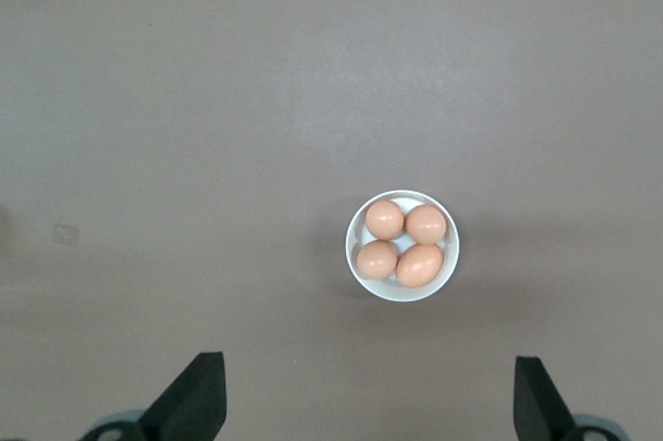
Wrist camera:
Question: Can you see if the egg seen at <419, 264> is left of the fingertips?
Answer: No

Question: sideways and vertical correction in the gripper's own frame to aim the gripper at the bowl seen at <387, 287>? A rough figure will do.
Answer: Left 1 cm, down 9 cm

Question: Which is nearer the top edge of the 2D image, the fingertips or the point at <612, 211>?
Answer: The point at <612, 211>

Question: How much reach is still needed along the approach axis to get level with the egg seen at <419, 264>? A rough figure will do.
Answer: About 34 cm

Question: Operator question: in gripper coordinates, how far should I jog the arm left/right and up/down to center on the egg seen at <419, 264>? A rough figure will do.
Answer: Right 3 cm, down 6 cm

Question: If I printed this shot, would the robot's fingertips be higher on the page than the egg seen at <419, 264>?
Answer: No

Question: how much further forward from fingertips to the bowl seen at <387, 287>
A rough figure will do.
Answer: About 35 cm

